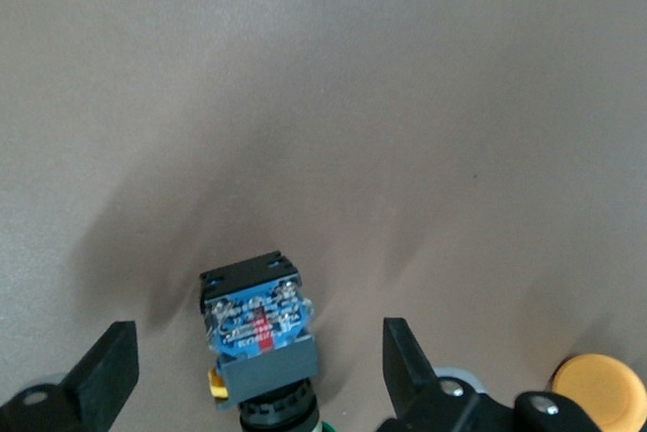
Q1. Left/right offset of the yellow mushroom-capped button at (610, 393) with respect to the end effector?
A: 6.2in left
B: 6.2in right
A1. B

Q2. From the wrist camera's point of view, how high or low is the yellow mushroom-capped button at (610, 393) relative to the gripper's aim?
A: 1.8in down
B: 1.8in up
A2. A

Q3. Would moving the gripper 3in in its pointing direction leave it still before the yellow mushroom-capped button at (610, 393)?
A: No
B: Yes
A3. A

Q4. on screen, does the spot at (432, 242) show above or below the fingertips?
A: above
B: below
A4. A

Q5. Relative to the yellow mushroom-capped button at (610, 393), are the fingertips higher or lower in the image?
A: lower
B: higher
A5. B

